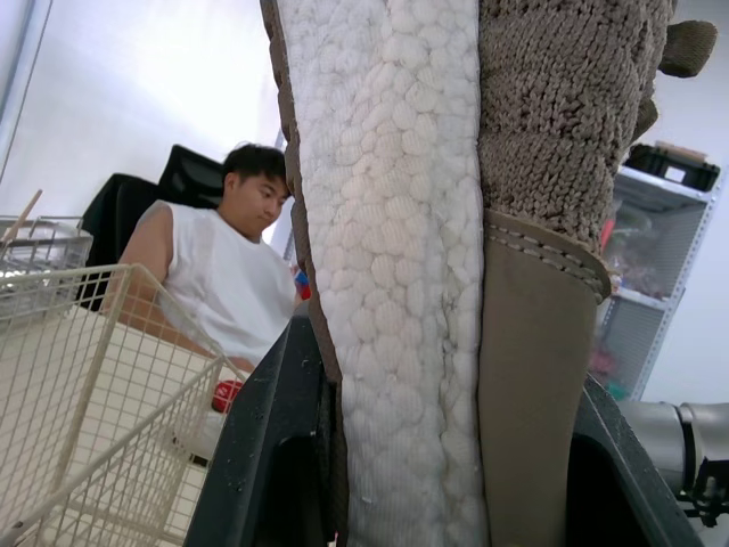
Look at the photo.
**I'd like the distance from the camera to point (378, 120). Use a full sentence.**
Measured from the camera, point (378, 120) is 2.6 inches away.

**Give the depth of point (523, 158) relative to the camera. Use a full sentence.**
Seen from the camera, point (523, 158) lies at a depth of 2.4 inches.

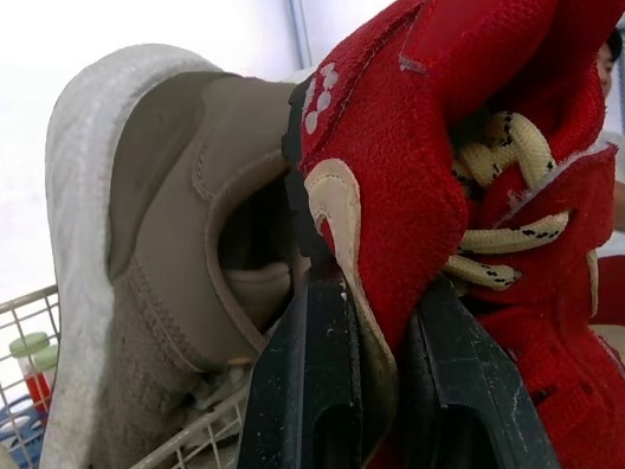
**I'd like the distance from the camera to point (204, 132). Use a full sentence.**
Measured from the camera, point (204, 132) is 5.4 inches away.

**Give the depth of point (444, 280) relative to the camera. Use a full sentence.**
Seen from the camera, point (444, 280) lies at a depth of 3.1 inches.

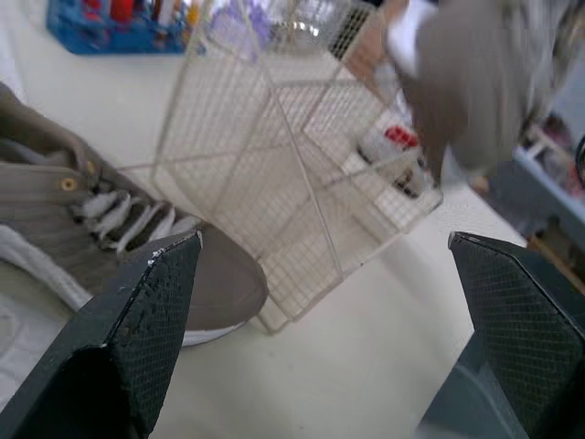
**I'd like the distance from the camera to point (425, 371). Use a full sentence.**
Measured from the camera, point (425, 371) is 15.9 inches away.

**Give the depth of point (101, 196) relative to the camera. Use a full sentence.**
Seen from the camera, point (101, 196) lies at a depth of 10.2 inches.

